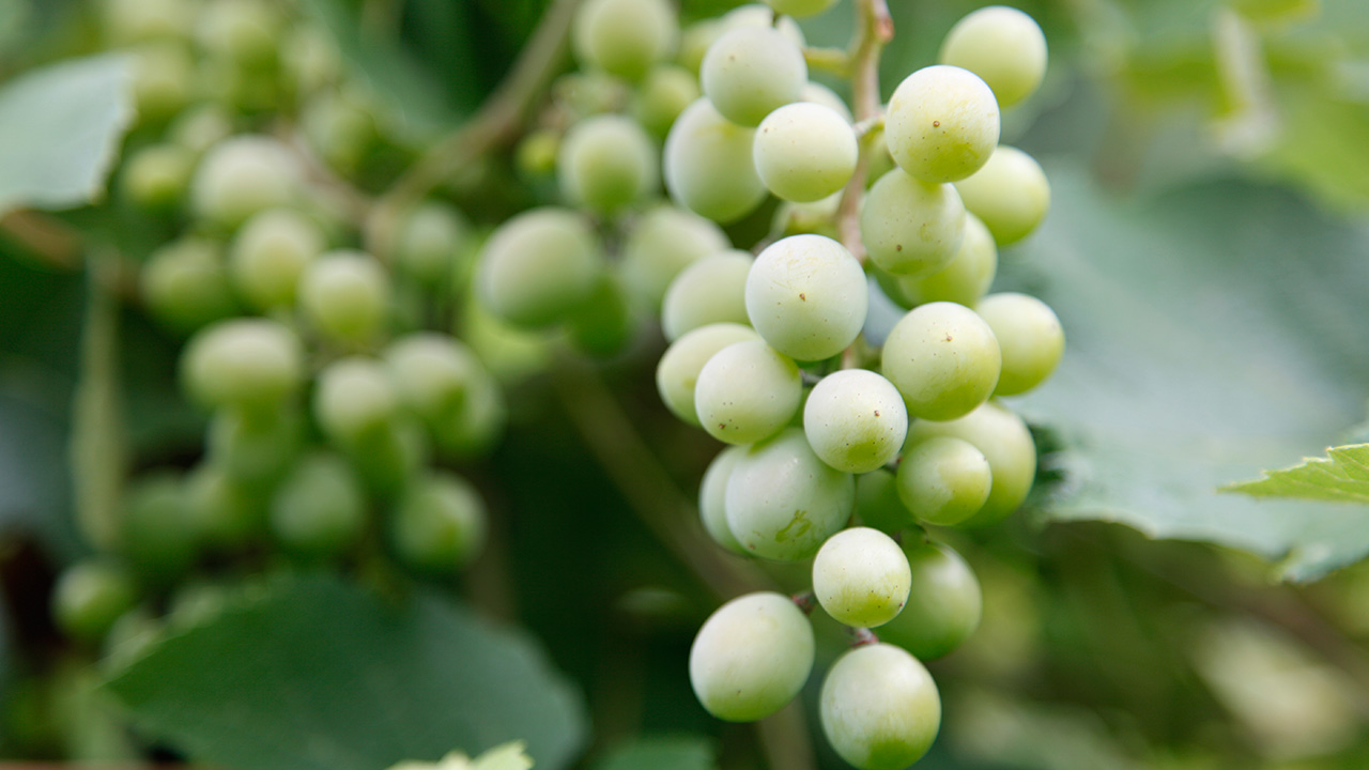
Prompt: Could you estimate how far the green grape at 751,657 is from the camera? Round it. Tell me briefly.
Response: The z-distance from the camera to the green grape at 751,657 is 15 centimetres.

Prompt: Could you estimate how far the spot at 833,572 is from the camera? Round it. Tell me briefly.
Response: The z-distance from the camera to the spot at 833,572 is 14 centimetres.

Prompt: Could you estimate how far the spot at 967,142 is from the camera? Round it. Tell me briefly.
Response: The z-distance from the camera to the spot at 967,142 is 14 centimetres.

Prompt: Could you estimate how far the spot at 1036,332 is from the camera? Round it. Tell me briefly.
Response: The z-distance from the camera to the spot at 1036,332 is 16 centimetres.

